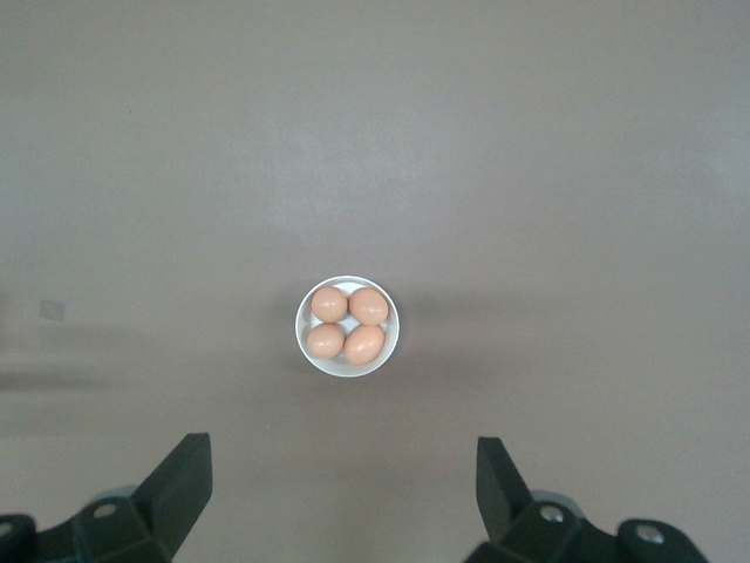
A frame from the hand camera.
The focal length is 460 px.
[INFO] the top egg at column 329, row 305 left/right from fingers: Left 40 millimetres.
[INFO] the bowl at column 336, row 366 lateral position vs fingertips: Left 34 millimetres.
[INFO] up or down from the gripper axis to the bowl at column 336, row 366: Down.
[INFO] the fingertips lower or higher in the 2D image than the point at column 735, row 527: Higher.
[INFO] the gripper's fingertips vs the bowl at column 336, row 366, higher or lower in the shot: Lower.
